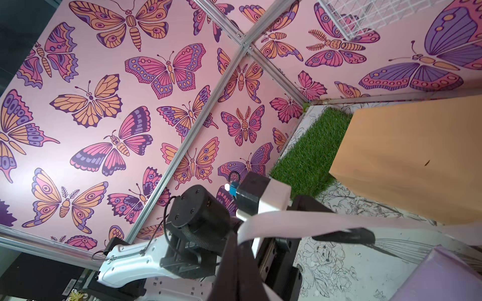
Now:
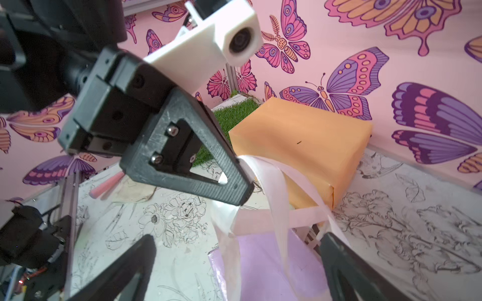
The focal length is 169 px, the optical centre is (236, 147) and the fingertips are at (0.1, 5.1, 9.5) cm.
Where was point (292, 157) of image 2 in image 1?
[428, 179]
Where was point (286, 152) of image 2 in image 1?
[417, 175]
